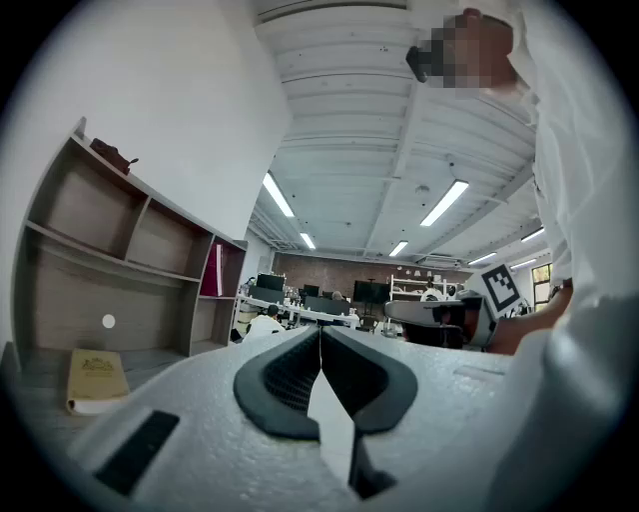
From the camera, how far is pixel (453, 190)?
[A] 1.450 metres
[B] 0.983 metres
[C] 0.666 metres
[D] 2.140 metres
A
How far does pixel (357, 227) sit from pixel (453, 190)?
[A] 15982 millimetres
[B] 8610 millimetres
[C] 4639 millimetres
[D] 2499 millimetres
D
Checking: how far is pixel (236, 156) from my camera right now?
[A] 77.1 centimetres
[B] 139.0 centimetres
A
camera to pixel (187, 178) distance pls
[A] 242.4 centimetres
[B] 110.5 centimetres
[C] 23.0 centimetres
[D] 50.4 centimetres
D
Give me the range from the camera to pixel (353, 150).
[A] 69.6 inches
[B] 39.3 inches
A
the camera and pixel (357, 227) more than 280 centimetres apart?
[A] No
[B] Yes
B
